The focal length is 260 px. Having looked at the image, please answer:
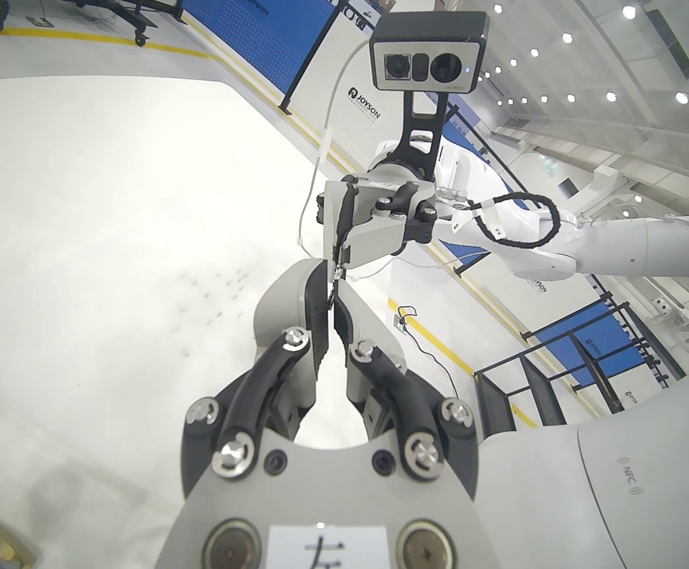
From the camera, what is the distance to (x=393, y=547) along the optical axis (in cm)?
4.7

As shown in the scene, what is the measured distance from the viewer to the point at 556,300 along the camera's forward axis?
342.6 centimetres

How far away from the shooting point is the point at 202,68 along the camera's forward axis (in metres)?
2.217

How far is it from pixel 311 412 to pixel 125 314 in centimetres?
20.0

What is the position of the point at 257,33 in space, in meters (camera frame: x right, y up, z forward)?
(-0.797, 2.596, 2.492)

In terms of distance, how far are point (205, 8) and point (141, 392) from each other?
391.5 cm

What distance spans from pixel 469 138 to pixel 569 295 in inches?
100.21

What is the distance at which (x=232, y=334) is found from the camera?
26.1 centimetres

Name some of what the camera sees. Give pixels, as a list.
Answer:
- key (337, 267)

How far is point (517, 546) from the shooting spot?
10.44 inches

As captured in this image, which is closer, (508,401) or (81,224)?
(81,224)

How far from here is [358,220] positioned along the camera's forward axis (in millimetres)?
193

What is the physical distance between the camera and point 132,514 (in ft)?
0.483

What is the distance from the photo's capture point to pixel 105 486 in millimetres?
146

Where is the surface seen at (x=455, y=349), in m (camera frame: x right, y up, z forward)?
(1.099, -0.589, 2.311)

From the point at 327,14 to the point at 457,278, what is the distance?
3243mm

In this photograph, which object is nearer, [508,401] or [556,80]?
[508,401]

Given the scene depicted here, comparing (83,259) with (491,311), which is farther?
(491,311)
